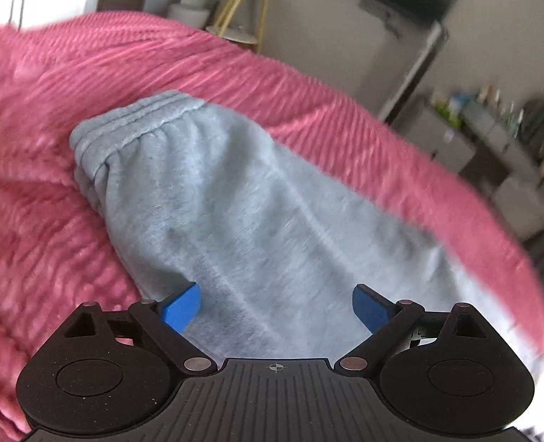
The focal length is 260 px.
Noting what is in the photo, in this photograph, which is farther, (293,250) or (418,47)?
(418,47)

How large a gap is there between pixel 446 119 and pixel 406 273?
1356 millimetres

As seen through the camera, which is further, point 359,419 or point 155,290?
point 155,290

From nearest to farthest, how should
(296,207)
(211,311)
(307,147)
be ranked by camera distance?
1. (211,311)
2. (296,207)
3. (307,147)

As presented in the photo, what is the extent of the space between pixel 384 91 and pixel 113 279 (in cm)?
179.1

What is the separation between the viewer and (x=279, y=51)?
1540 millimetres

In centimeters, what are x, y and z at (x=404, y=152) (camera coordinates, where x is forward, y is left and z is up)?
(48.3, -27.0, 14.2)

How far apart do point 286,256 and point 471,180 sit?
1.62m

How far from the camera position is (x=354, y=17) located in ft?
4.06

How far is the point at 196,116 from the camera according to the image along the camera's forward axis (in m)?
0.23

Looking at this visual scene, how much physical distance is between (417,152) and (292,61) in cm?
140.1

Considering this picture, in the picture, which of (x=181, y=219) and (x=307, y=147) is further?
(x=307, y=147)

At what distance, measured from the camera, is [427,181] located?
0.44 m

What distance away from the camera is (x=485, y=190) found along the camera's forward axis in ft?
3.86

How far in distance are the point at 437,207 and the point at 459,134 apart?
1090 millimetres

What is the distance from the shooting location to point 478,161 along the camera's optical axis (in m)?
1.18

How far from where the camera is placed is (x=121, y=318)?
8.2 cm

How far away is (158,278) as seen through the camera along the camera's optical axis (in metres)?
0.16

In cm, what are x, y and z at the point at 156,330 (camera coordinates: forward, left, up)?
(7.4, 3.7, -3.5)

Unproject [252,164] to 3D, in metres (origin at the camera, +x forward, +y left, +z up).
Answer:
(0.237, 0.018, 0.051)

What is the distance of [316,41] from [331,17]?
7.98 inches

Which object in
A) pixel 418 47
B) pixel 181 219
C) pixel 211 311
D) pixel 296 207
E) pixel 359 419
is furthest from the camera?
pixel 418 47

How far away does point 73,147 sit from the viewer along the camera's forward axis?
6.51 inches
